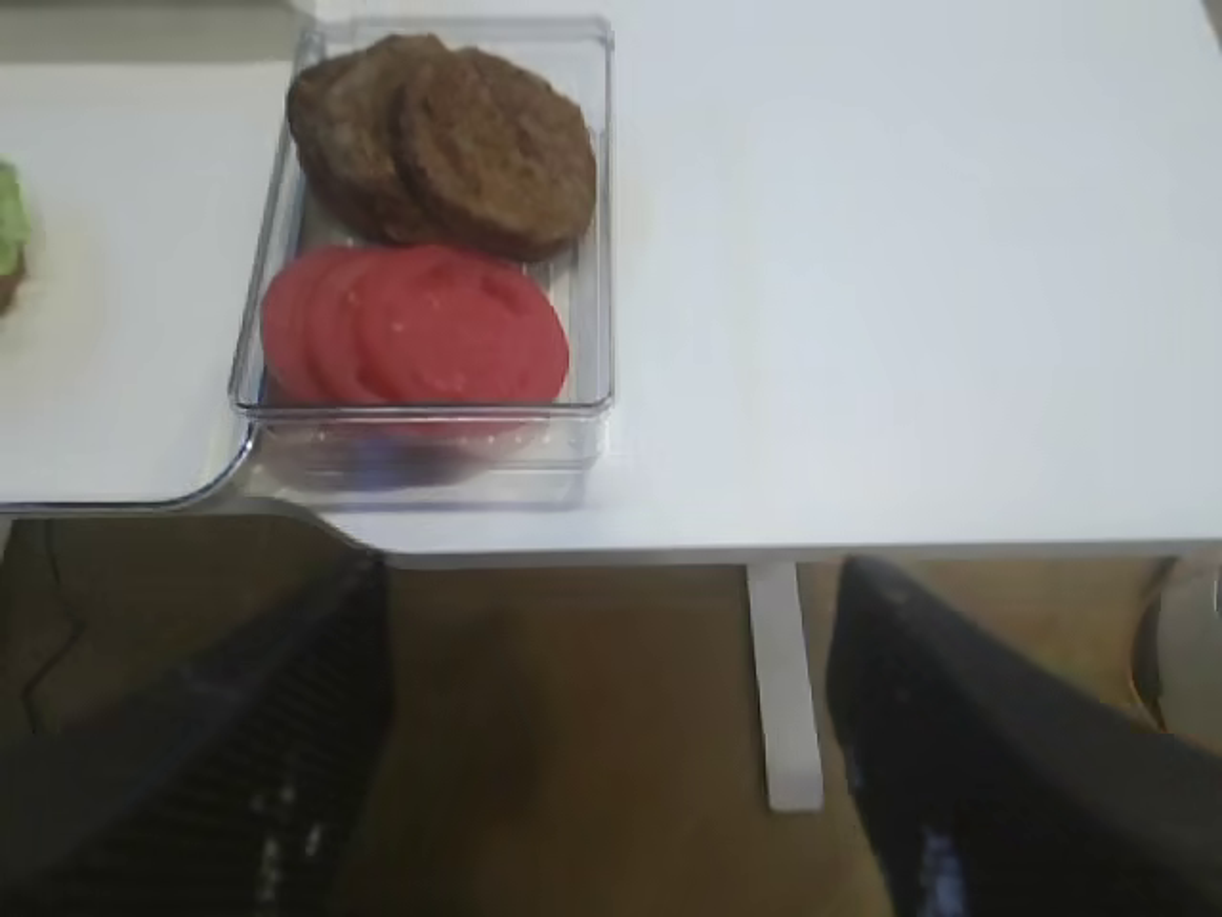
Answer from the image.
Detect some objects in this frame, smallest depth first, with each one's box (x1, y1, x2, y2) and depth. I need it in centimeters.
- red tomato slice: [306, 250, 391, 405], 33.5 cm
- red tomato slice: [262, 246, 353, 403], 34.0 cm
- clear plastic container: [229, 17, 615, 502], 35.0 cm
- red tomato slice: [355, 246, 569, 403], 35.5 cm
- brown meat patty: [286, 36, 449, 243], 36.0 cm
- brown meat patty: [391, 48, 596, 260], 38.0 cm
- green lettuce: [0, 162, 31, 275], 38.4 cm
- brown meat patty: [0, 256, 25, 313], 39.0 cm
- white tray: [0, 55, 288, 512], 42.5 cm

